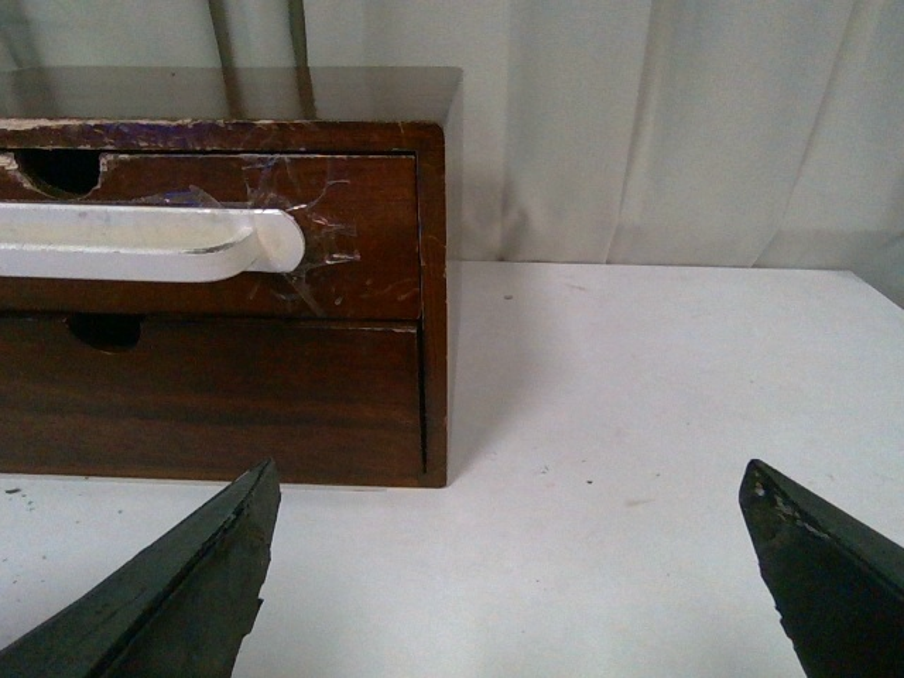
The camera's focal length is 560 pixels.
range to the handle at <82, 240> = 24.9 centimetres.
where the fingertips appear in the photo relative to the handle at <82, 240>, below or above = Below.
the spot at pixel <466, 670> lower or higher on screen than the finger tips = Lower.
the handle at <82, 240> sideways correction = Left 17.4 centimetres.
